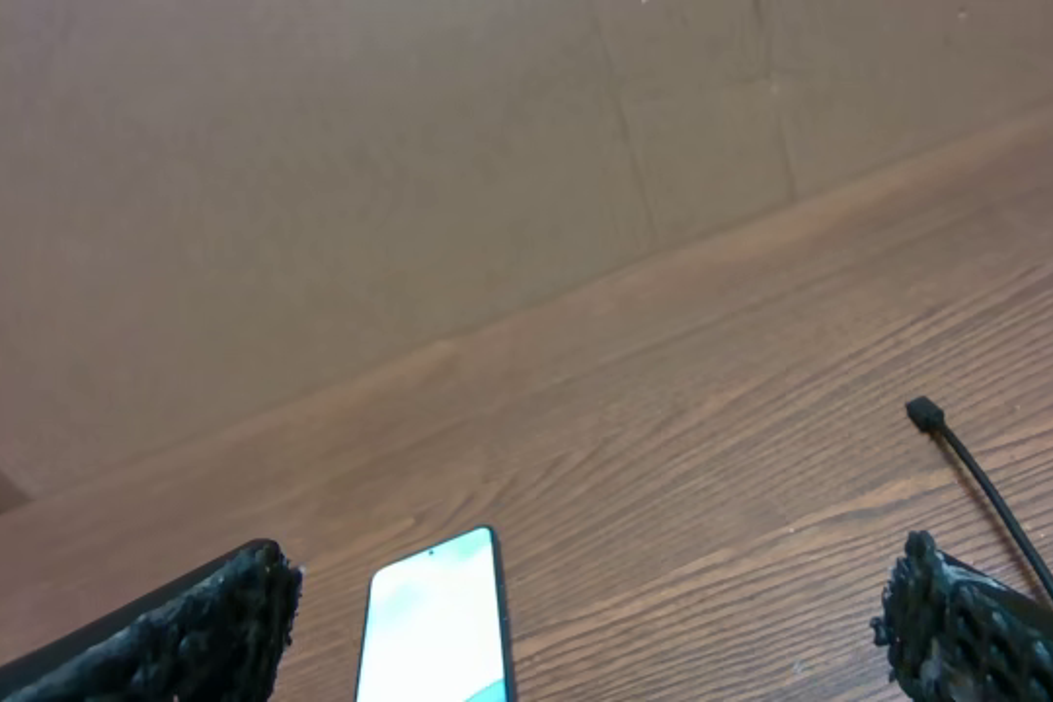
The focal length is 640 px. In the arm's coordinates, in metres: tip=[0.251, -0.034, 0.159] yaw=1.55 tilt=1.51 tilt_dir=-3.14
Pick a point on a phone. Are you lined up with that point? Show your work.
Phone: pixel (435, 654)
Spot straight below the gripper: below the picture
Error right in the picture ~ -0.131 m
Error up in the picture ~ 0.120 m
Picture right, in the arm's axes = (cos(yaw), sin(yaw)) = (cos(1.55), sin(1.55)) = (0.021, 1.000)
Picture up, in the arm's axes = (-sin(yaw), cos(yaw)) = (-1.000, 0.021)
Move = error right * picture right + error up * picture up = -0.131 * (0.021, 1.000) + 0.120 * (-1.000, 0.021) = (-0.123, -0.128) m
Goal = tip + move = (0.251, -0.034) + (-0.123, -0.128) = (0.128, -0.162) m
Distance to move = sqrt((-0.123)**2 + (-0.128)**2) = 0.178 m
Lined up (within 0.02 m)? 0.178 >= 0.02, so no
